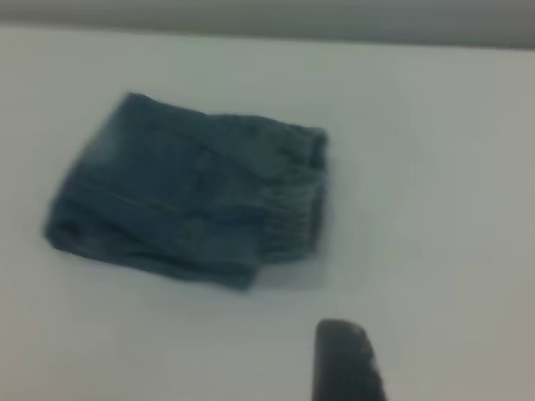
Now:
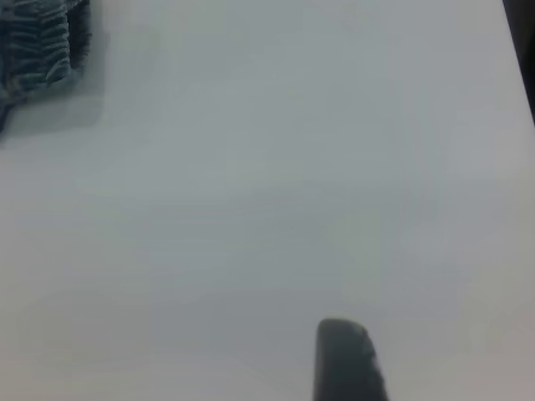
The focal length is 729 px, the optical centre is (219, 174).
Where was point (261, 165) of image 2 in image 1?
[451, 347]
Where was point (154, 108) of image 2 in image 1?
[367, 281]
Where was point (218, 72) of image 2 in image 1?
[423, 258]
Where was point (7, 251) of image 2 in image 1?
[245, 381]
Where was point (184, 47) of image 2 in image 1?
[397, 231]
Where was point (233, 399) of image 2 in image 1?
out of view
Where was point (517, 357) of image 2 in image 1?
out of view
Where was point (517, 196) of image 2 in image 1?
out of view
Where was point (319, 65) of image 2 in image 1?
[511, 266]
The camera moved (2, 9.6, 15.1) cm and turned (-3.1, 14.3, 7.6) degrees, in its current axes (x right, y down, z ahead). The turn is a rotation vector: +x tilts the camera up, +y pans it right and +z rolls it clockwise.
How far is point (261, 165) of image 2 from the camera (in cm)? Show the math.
In image 1: (451, 347)
Lens distortion: small
Corrected for the turn = (451, 347) rotated by (3.1, -14.3, -7.6) degrees = (278, 280)
Parallax in y = 280 - 165 = 115 px
Pixels from centre = 280 - 174 = 106 px
Depth = (focal length × move down - pixels from centre × move ahead) / parallax = (729 × 9.6 - 106 × 15.1) / 115 = (6998.4 - 1600.6) / 115 = 5397.8 / 115 = 46.9 cm
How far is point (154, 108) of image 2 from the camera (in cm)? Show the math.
In image 1: (367, 281)
Lens distortion: small
Corrected for the turn = (367, 281) rotated by (3.1, -14.3, -7.6) degrees = (193, 231)
Parallax in y = 231 - 108 = 123 px
Pixels from centre = 231 - 174 = 57 px
Depth = (focal length × move down - pixels from centre × move ahead) / parallax = (729 × 9.6 - 57 × 15.1) / 123 = (6998.4 - 860.7) / 123 = 6137.7 / 123 = 49.9 cm
